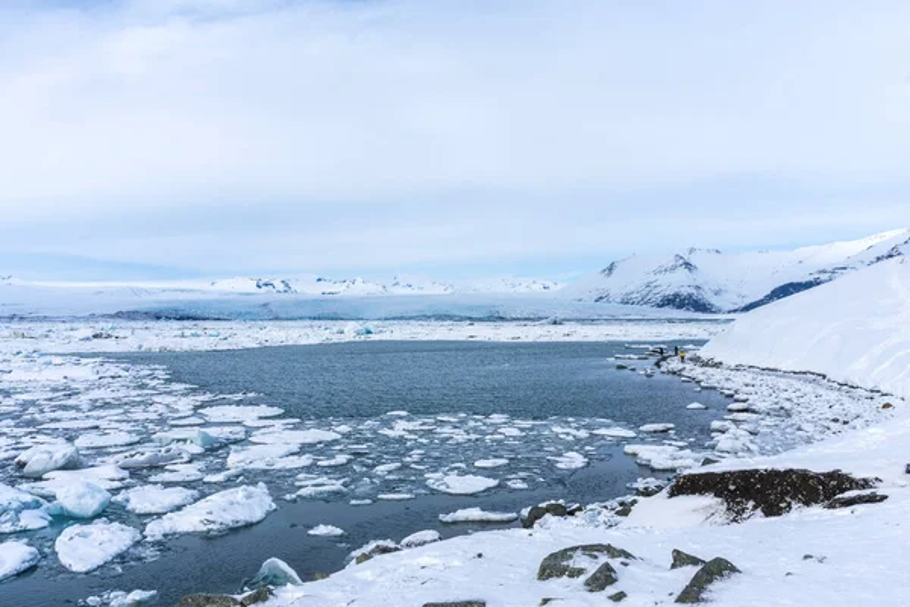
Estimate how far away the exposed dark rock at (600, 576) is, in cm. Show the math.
Endpoints: (587, 590), (614, 568)
Real span ~ 29.9 cm
Span in the image = sqrt((614 - 587)**2 + (590 - 568)**2) = 35 px
Focal length ~ 660 px
Distance from the camera = focal length * real span / span in the image = 660 * 29.9 / 35 = 563.8 cm
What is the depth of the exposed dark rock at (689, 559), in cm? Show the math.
Endpoints: (671, 558), (705, 561)
Real span ~ 30.8 cm
Span in the image = sqrt((705 - 671)**2 + (561 - 558)**2) = 34 px
Distance from the camera = focal length * real span / span in the image = 660 * 30.8 / 34 = 597.9 cm
